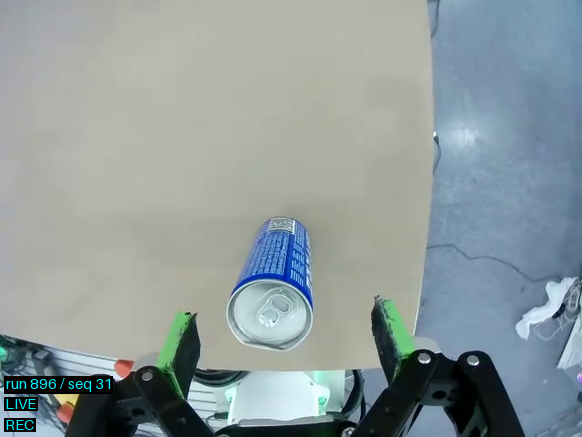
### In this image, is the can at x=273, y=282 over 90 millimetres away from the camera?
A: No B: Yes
B

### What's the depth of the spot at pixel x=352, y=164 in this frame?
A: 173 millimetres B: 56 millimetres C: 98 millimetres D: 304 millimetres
D

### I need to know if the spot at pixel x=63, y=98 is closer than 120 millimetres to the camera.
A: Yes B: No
B

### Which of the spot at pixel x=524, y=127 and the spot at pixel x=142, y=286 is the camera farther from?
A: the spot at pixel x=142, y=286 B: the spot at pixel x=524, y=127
B

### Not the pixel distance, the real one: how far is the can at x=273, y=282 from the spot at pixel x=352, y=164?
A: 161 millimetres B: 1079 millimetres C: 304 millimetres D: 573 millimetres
A

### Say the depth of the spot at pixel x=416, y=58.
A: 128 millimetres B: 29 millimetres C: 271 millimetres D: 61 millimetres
C

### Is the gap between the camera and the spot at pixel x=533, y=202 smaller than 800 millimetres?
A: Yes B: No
B

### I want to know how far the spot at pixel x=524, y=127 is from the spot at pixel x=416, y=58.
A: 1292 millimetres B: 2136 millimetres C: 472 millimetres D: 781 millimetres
A

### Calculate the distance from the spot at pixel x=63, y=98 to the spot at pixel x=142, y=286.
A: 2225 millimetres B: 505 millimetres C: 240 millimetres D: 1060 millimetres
C

